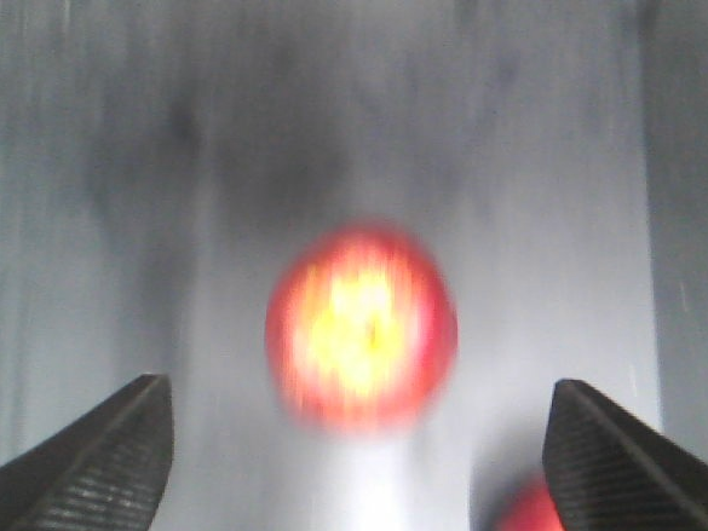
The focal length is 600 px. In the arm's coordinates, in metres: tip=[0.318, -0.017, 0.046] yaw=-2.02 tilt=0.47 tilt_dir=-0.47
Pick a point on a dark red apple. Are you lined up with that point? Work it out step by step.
Dark red apple: pixel (361, 319)
Where the gripper would land: (358, 387)
Offset right in the picture ≈ 0.001 m
Offset up in the picture ≈ 0.021 m
Picture right, in the arm's axes = (cos(yaw), sin(yaw)) = (cos(-2.02), sin(-2.02)) = (-0.434, -0.901)
Picture up, in the arm's axes = (-sin(yaw), cos(yaw)) = (0.901, -0.434)
Move = offset right × picture right + offset up × picture up = 0.001 × (-0.434, -0.901) + 0.021 × (0.901, -0.434) = (0.018, -0.010) m
Target = tip + move = (0.318, -0.017) + (0.018, -0.010) = (0.336, -0.027) m
Distance to move = √(0.018² + (-0.010)²) = 0.021 m
Lined up (within 0.02 m)? 0.021 ≥ 0.02, so no
